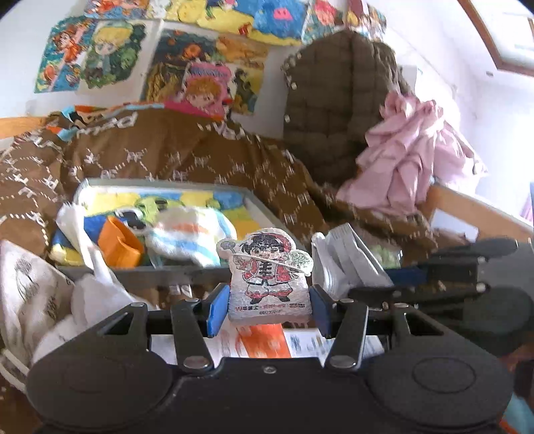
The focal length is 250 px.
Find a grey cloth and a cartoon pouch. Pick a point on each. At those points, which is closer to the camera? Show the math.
Grey cloth: at (340, 78), depth ≈ 74.8 cm
Cartoon pouch: at (267, 267), depth ≈ 17.3 cm
Compare the depths: 17.3 < 74.8
Closer to the camera: cartoon pouch
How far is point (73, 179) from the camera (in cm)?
36.5
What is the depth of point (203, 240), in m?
0.285
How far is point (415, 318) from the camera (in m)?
0.082
